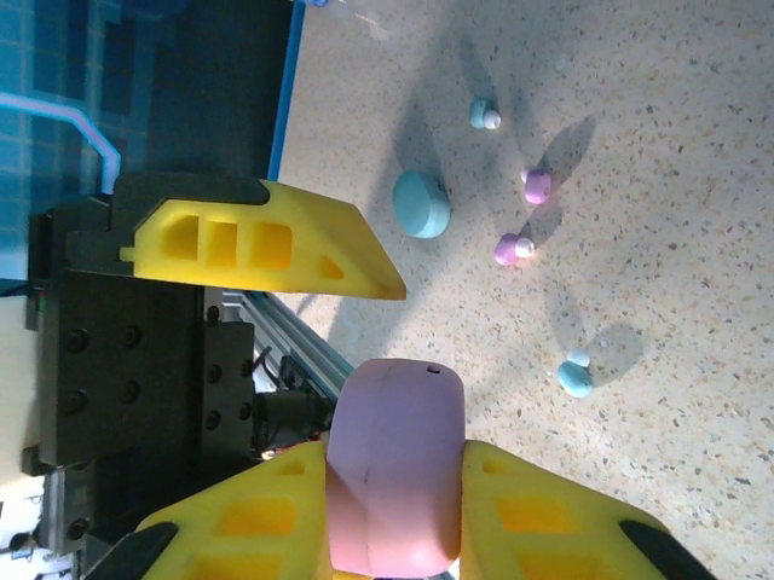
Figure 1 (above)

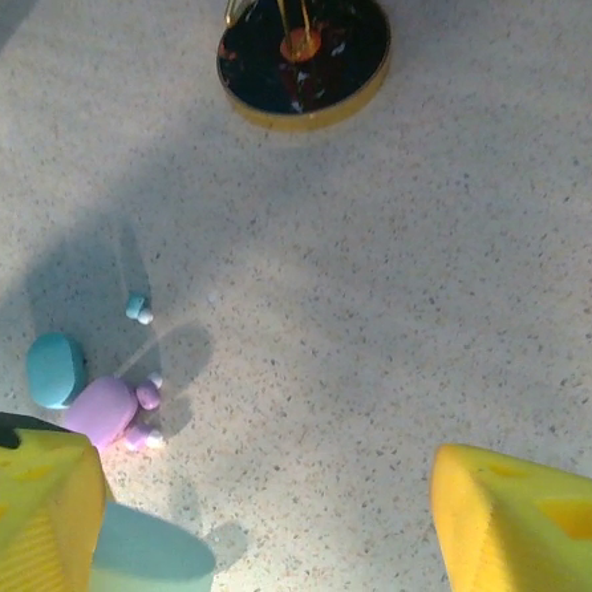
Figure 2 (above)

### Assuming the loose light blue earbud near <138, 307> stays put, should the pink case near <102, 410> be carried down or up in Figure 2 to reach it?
up

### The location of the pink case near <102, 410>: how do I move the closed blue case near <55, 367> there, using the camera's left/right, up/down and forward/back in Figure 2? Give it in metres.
right: 0.043, down: 0.028, back: 0.021

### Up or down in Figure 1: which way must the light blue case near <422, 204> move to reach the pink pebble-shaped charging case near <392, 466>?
down

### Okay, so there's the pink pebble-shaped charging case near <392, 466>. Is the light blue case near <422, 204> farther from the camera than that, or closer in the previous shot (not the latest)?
farther

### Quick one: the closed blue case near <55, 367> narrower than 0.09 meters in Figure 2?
yes

